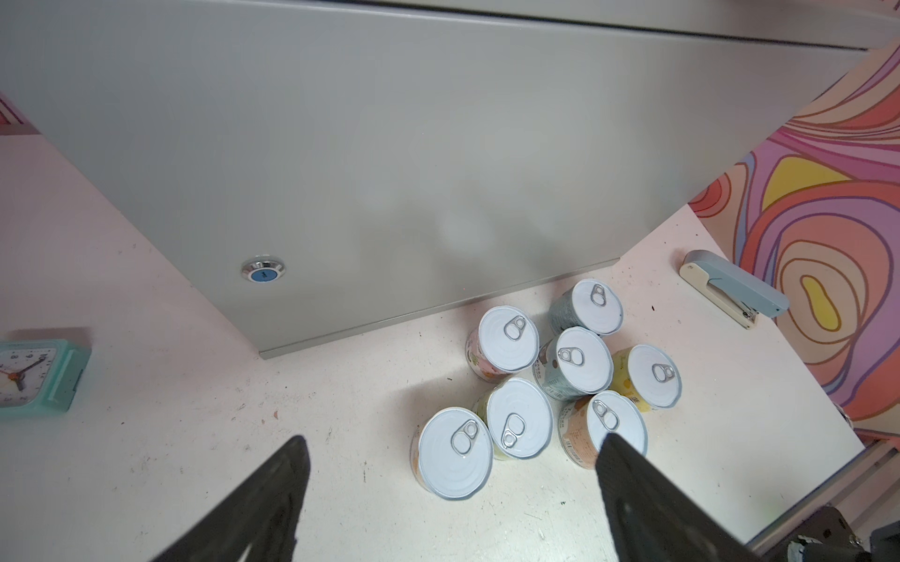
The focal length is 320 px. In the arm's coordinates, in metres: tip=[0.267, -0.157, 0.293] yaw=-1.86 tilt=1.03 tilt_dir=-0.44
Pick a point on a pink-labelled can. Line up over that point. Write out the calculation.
Pink-labelled can: pixel (501, 344)
Spot straight below the gripper: (383, 475)
Error right in the picture ≈ 0.117 m
Error up in the picture ≈ 0.120 m
Picture right, in the arm's axes = (cos(yaw), sin(yaw)) = (cos(-1.86), sin(-1.86)) = (-0.285, -0.958)
Picture up, in the arm's axes = (-sin(yaw), cos(yaw)) = (0.958, -0.285)
Move = error right × picture right + error up × picture up = 0.117 × (-0.285, -0.958) + 0.120 × (0.958, -0.285) = (0.082, -0.146) m
Target = tip + move = (0.267, -0.157) + (0.082, -0.146) = (0.349, -0.303) m
Length of the move = √(0.082² + (-0.146)²) = 0.167 m
Lined up before the move (within 0.02 m)? 0.167 ≥ 0.02, so no
